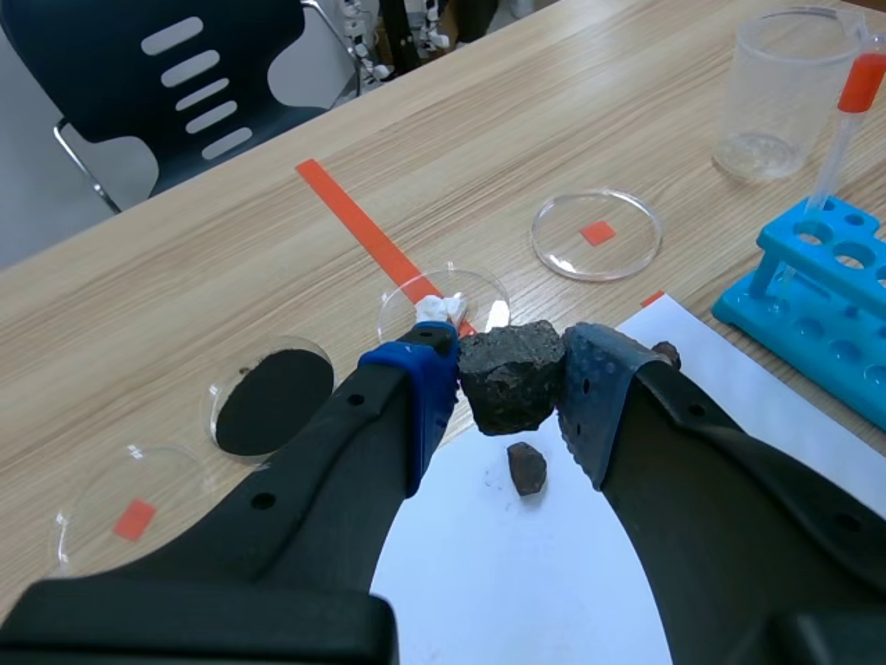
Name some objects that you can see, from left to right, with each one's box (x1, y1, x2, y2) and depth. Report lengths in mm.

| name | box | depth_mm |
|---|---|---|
| black chair | [0, 0, 361, 213] | 972 |
| clear petri dish | [53, 445, 215, 576] | 326 |
| clear petri dish | [201, 337, 335, 464] | 350 |
| black powder | [216, 349, 334, 456] | 351 |
| white paper sheet | [372, 296, 886, 665] | 275 |
| clear petri dish | [377, 263, 511, 342] | 378 |
| white crumpled material | [415, 294, 468, 328] | 363 |
| clear petri dish | [532, 188, 662, 281] | 400 |
| blue test tube rack | [713, 197, 886, 429] | 314 |
| clear plastic beaker | [713, 7, 867, 180] | 340 |

